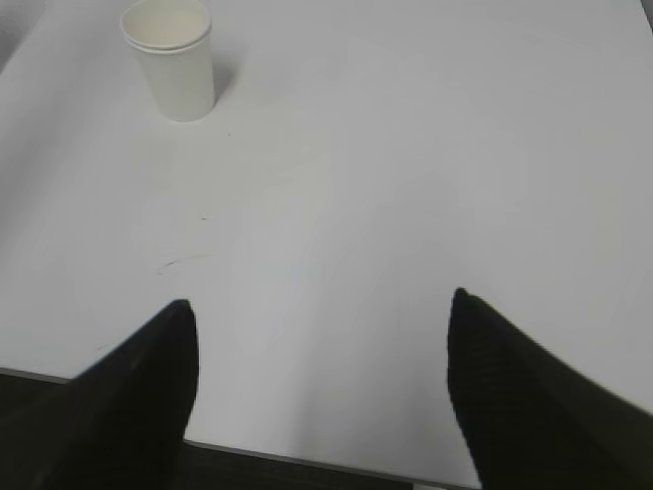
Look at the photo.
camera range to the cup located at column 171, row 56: 0.408 meters.
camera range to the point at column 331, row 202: 0.426 meters.
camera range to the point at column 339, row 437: 0.321 meters.
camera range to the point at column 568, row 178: 0.450 meters.
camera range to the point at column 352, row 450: 0.317 meters.
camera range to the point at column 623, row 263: 0.401 meters.
